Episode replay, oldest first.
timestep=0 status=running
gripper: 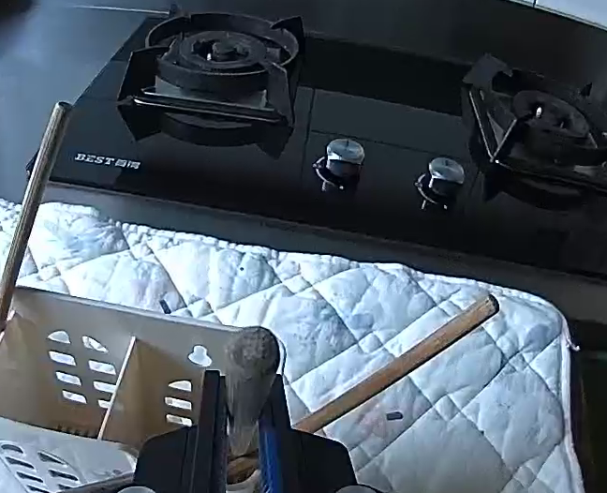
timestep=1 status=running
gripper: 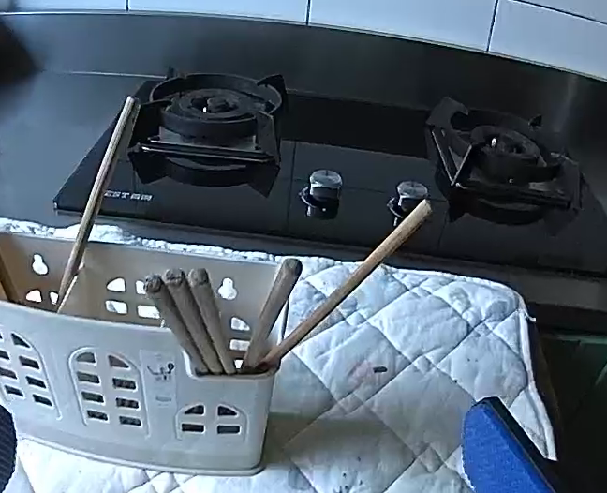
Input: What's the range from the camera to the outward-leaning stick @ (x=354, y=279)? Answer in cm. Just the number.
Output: 29.3
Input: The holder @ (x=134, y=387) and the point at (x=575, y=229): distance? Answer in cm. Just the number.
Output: 64.6
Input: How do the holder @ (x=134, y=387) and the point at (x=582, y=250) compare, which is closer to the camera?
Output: holder @ (x=134, y=387)
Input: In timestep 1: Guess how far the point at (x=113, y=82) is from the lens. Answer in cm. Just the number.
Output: 98.2
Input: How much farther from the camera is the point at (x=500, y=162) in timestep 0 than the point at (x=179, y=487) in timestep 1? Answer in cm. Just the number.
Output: 29.7
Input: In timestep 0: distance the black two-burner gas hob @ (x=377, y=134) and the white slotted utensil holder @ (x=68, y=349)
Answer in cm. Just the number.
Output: 50.0
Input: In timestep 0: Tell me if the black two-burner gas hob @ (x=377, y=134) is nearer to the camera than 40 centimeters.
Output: No.
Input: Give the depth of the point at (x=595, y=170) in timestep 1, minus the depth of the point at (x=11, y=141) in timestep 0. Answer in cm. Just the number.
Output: 32.8
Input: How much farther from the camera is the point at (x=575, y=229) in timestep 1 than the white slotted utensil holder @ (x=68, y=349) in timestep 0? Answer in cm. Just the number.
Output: 47.3
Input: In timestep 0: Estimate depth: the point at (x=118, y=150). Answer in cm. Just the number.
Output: 59.2
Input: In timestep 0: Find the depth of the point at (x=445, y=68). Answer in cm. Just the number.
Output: 85.3
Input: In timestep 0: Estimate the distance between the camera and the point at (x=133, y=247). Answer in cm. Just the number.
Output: 46.7
